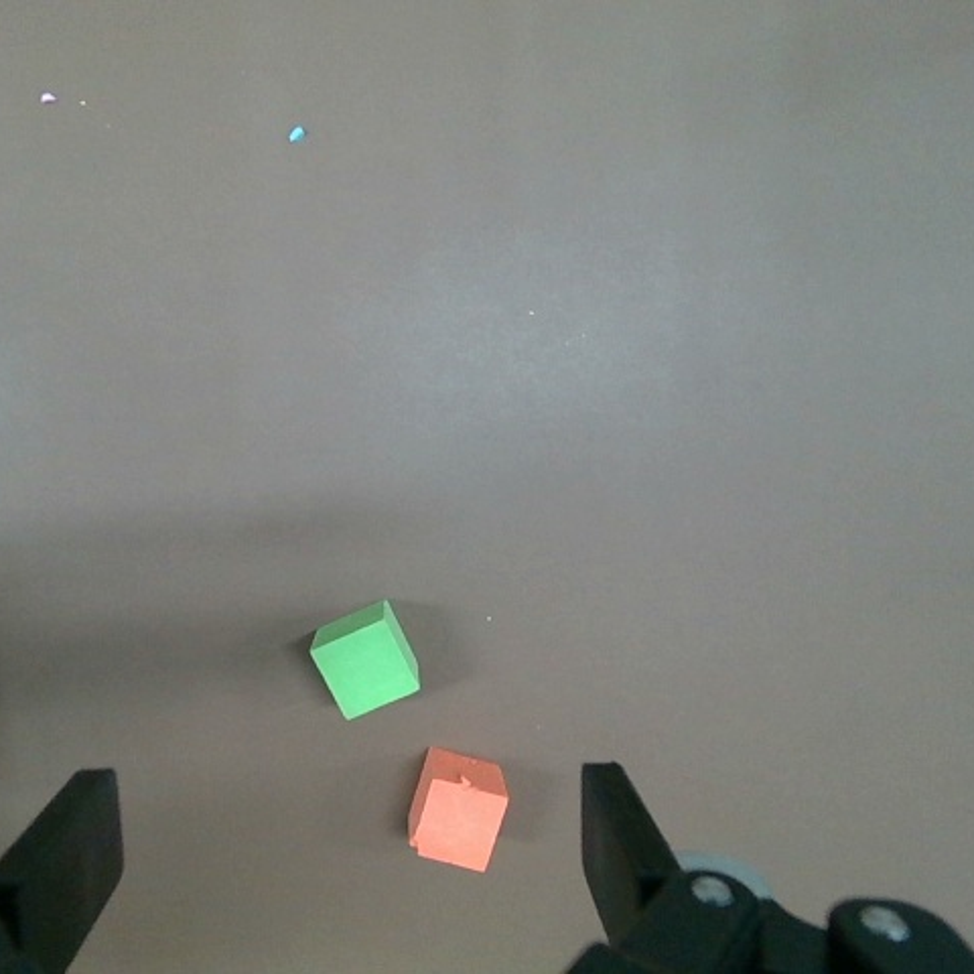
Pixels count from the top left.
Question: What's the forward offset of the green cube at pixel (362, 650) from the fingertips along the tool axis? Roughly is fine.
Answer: 0.40 meters.

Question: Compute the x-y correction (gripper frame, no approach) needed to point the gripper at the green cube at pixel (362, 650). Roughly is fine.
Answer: Left by 0.02 meters; down by 0.10 meters.

